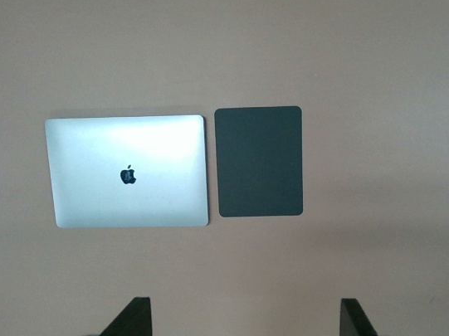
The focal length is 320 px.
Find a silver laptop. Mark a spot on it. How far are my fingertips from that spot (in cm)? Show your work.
Where the fingertips would meet: at (245, 315), depth ≈ 16.4 cm
Silver laptop: at (125, 171), depth ≈ 61.8 cm
Ahead = object depth - fingertip depth = 61.8 - 16.4 = 45.4 cm
Right of the fingertips ≈ -25.9 cm
Down from the fingertips ≈ -10.5 cm
Straight-line distance = √(ahead² + right² + down²) = √(45.4² + (-25.9)² + (-10.5)²) = 53.3 cm
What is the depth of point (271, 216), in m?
0.633
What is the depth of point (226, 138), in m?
0.612
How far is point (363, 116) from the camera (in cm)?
60.5
